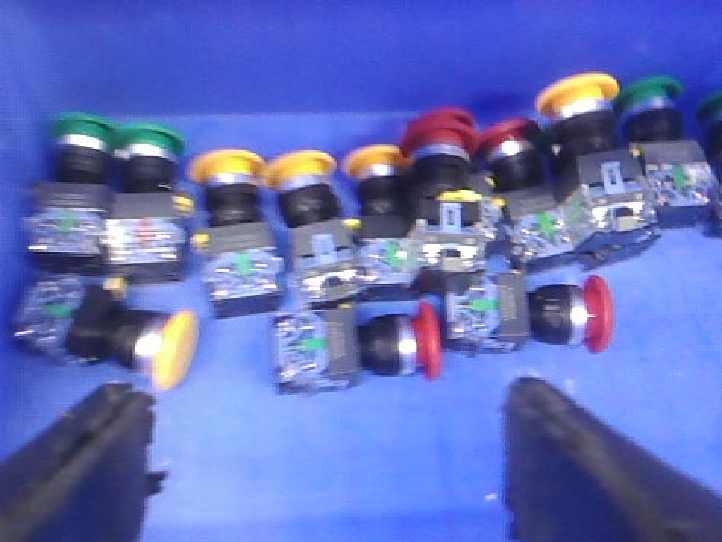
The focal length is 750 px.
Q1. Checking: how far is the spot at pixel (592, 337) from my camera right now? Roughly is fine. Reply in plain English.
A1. Roughly 0.36 m.

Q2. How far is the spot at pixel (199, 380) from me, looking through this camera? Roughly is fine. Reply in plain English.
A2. Close to 0.36 m.

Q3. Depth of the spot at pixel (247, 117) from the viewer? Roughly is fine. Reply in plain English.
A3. Around 0.40 m.

